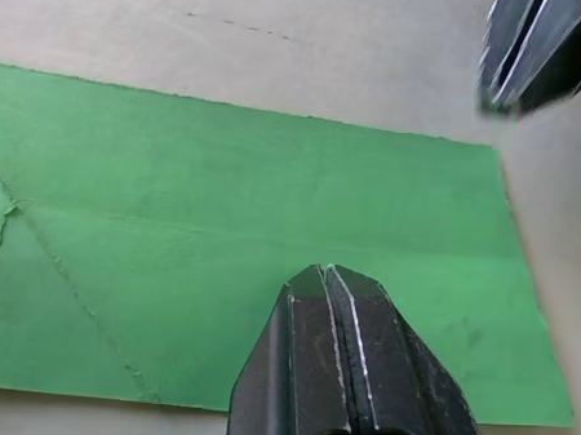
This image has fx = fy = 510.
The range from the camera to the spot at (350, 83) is 0.136 m.
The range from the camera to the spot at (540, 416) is 0.095 m.
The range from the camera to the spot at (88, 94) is 0.116 m.
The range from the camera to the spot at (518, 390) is 0.097 m.
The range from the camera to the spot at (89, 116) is 0.113 m.
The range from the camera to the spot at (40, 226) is 0.095 m.
